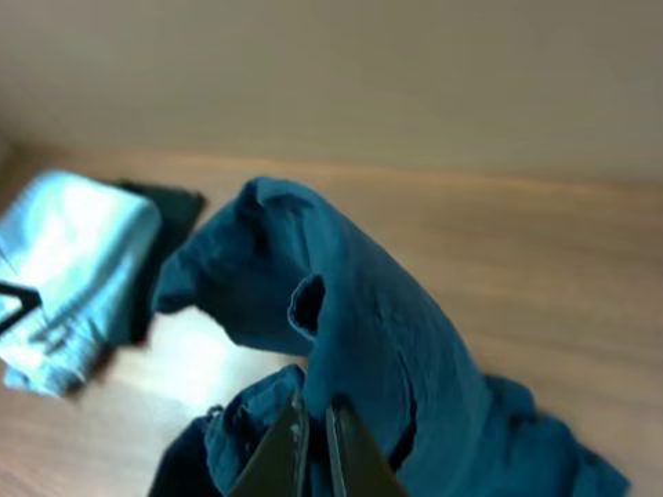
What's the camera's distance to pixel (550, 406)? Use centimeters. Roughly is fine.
47

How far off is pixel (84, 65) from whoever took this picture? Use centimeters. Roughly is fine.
62

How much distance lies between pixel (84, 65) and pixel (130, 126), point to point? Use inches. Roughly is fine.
5

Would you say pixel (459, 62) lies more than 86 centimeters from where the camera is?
no

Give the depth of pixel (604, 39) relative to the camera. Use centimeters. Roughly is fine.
41

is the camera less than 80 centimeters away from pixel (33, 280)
yes

